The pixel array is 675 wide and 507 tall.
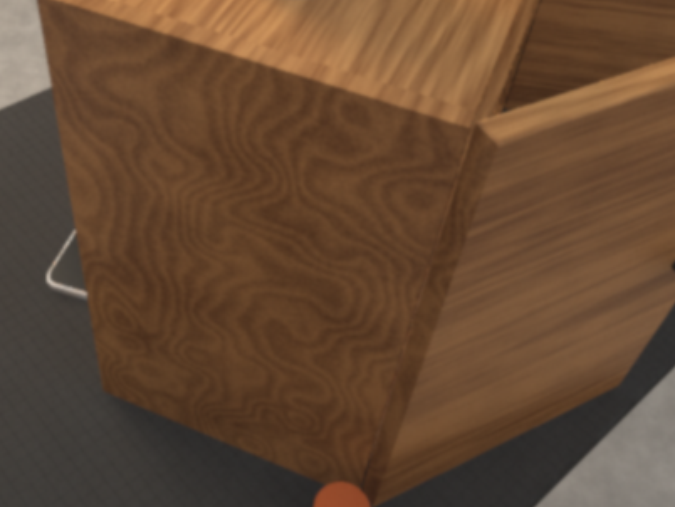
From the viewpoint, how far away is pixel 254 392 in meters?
0.51

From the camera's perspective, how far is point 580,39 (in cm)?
76.3

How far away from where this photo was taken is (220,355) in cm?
49.2

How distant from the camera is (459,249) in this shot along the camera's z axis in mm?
361

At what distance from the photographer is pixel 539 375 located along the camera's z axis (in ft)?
1.73

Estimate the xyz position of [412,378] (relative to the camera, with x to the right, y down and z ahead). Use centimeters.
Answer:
(3.8, 6.4, 44.0)

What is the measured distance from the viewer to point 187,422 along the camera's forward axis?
1.863 feet

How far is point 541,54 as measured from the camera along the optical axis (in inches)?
30.61

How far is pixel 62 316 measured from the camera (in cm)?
61.7

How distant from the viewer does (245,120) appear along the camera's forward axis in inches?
13.89
